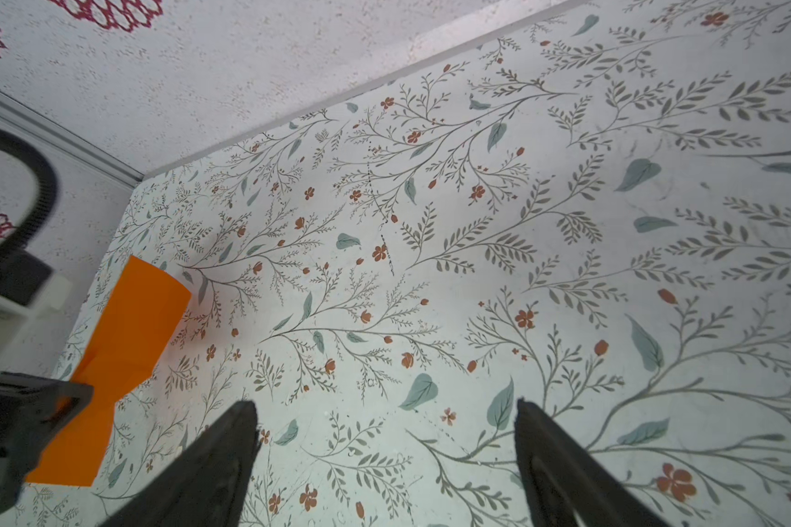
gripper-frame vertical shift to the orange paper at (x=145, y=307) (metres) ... down 0.127
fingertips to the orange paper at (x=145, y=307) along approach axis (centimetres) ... 21.9
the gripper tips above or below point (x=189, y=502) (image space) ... above
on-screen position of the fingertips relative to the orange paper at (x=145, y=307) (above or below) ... below
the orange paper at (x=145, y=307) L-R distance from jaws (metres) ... left 0.267
